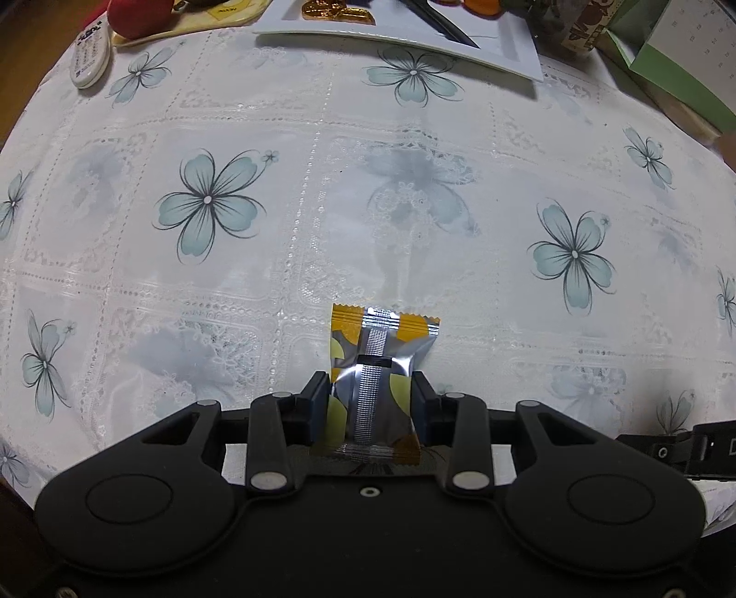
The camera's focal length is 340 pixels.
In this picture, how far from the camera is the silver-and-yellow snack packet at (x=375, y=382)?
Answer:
about 5.8 in
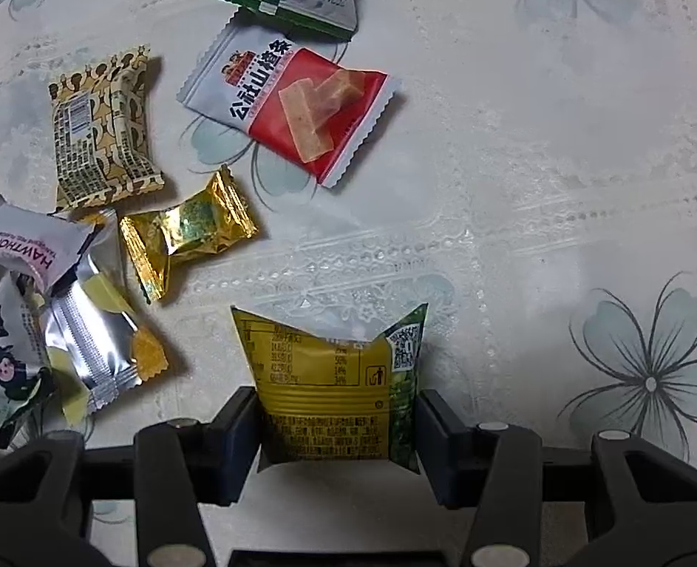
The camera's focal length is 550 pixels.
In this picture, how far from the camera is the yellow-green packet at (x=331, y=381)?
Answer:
about 5.2 in
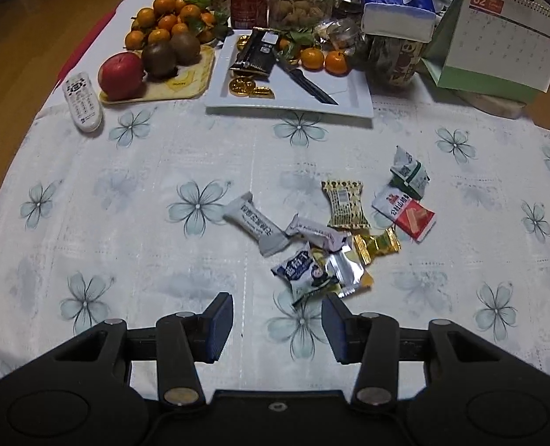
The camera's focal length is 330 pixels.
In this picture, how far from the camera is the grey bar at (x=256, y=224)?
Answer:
about 14.0 in
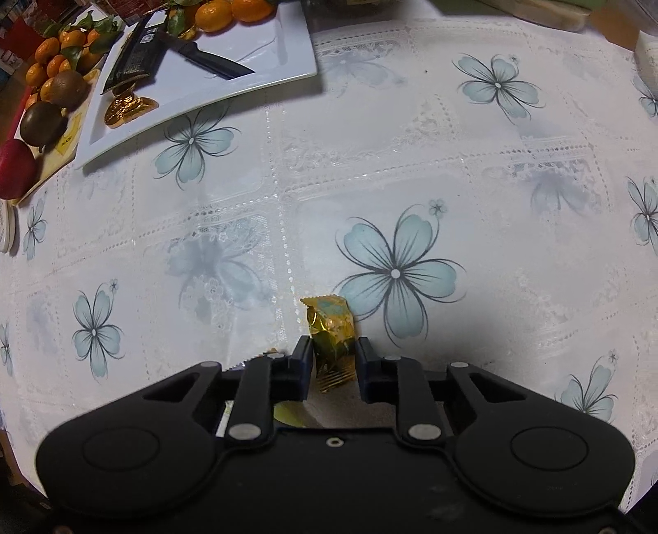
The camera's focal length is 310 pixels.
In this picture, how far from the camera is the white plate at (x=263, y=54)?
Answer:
about 8.2 in
